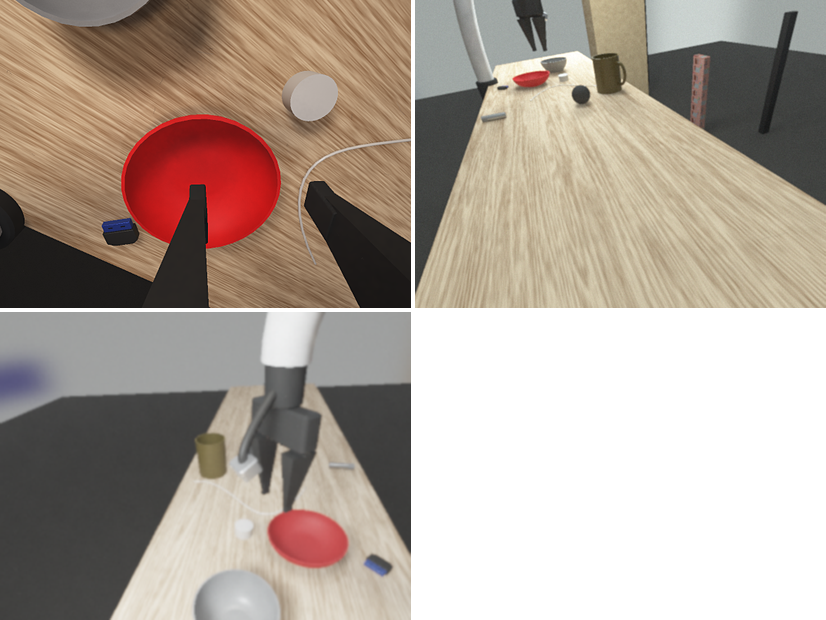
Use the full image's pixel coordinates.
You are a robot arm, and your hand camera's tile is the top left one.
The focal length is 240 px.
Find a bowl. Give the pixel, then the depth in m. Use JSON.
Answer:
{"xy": [208, 162], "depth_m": 0.245}

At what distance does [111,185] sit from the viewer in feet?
0.85

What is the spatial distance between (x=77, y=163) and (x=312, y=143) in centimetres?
24.3

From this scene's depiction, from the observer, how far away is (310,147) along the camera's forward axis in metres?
0.25

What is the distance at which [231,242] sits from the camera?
9.75 inches

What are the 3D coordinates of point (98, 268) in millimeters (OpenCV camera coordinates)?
(-719, 774, 1568)

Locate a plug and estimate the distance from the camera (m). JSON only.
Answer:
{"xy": [120, 232], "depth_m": 0.272}

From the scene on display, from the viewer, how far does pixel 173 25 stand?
0.19m

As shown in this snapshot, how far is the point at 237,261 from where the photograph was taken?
1.037ft

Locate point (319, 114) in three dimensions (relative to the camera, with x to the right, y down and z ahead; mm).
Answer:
(98, -34, 207)

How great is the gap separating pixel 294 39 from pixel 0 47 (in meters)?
0.24

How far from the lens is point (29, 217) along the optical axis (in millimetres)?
273

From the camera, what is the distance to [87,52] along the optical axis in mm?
200

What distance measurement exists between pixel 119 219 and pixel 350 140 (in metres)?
0.27

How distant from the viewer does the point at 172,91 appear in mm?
216

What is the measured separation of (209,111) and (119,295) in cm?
193.4

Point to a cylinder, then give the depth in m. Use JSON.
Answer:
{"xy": [310, 95], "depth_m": 0.200}
